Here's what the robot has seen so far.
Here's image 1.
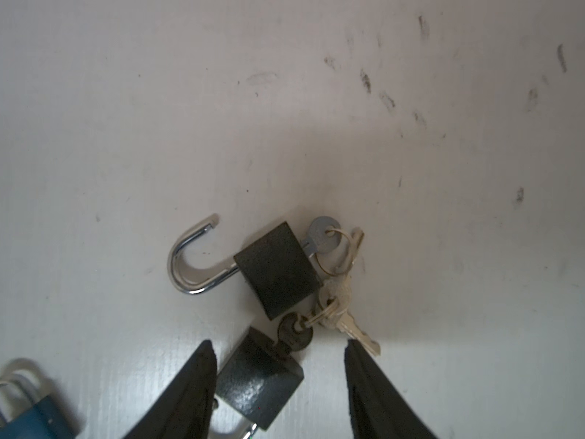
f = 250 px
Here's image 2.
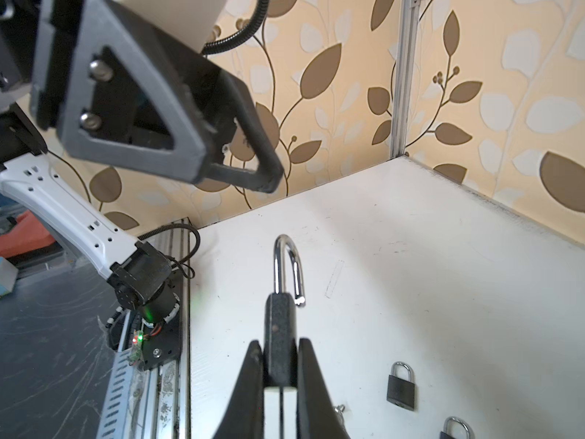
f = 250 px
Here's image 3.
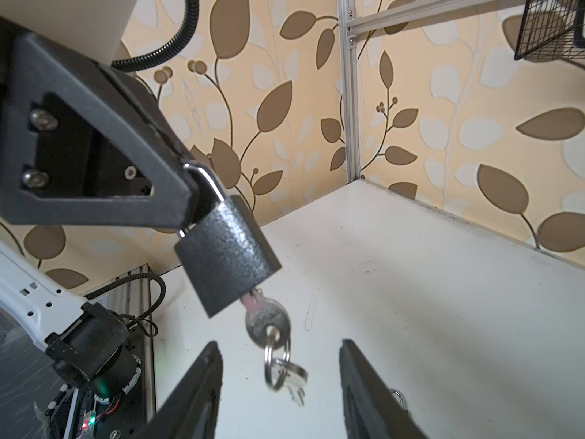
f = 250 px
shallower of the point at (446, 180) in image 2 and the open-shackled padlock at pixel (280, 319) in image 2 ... open-shackled padlock at pixel (280, 319) in image 2
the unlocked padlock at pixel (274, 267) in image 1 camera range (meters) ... 0.107
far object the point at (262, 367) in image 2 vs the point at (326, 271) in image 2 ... point at (326, 271) in image 2
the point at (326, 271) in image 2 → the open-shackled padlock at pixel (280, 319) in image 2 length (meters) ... 0.427
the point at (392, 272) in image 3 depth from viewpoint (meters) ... 0.513
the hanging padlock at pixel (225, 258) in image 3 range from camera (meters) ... 0.081
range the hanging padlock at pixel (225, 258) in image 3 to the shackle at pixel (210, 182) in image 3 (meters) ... 0.026
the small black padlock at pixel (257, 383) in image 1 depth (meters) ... 0.109
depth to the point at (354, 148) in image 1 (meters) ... 0.120
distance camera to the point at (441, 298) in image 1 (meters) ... 0.125
